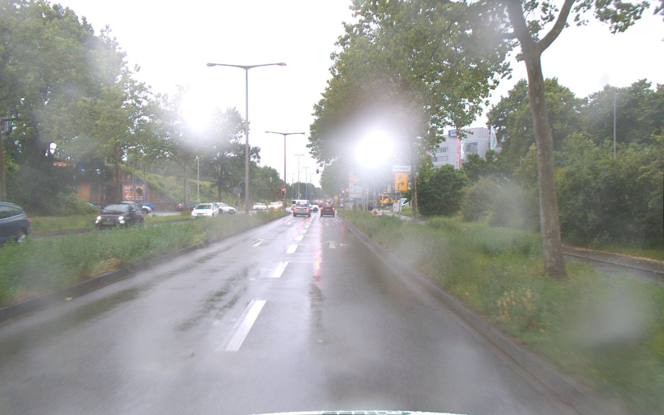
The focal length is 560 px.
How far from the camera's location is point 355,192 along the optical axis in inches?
2599

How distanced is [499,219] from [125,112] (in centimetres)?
2422

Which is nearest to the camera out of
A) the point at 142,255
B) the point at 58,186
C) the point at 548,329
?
the point at 548,329

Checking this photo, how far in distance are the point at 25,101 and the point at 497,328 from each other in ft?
86.4

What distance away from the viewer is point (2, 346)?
22.7 ft

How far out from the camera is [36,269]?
8.38m

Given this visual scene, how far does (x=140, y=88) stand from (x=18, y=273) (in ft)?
104

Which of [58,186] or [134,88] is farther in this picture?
[58,186]

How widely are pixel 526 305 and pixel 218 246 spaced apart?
46.7 ft

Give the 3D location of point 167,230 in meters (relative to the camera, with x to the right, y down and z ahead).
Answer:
(-4.97, 0.74, 16.31)

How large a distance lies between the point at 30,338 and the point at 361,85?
18.8 metres

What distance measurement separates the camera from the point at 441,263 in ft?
35.1

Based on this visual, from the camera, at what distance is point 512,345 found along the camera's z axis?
6.03 metres

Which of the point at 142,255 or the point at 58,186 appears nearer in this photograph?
the point at 142,255

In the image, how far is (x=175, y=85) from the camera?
5598 cm

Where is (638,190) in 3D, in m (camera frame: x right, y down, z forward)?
(10.75, -0.45, 19.95)

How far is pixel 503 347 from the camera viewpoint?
621 cm

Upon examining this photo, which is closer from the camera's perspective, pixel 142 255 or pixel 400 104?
pixel 142 255

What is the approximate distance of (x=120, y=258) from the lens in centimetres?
1148

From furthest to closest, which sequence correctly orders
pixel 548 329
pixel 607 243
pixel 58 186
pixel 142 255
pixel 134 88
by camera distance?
pixel 58 186 > pixel 134 88 > pixel 607 243 > pixel 142 255 > pixel 548 329

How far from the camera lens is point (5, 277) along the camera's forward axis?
7134 millimetres

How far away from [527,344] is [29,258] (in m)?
6.85

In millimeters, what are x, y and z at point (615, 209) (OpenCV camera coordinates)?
(10134, 198, 20375)
